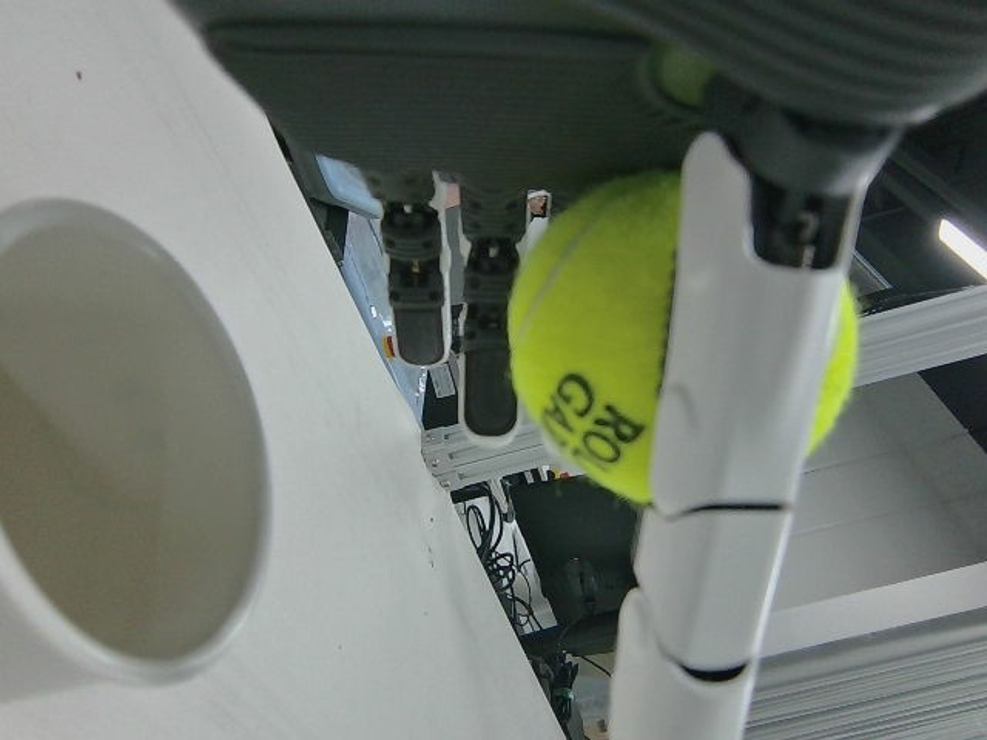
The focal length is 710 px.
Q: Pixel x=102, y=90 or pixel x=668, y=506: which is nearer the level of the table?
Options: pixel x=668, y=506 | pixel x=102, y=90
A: pixel x=102, y=90
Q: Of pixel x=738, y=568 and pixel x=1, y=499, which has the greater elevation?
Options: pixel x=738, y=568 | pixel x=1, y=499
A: pixel x=738, y=568
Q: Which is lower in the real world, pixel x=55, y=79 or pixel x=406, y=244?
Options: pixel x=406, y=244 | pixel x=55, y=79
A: pixel x=55, y=79
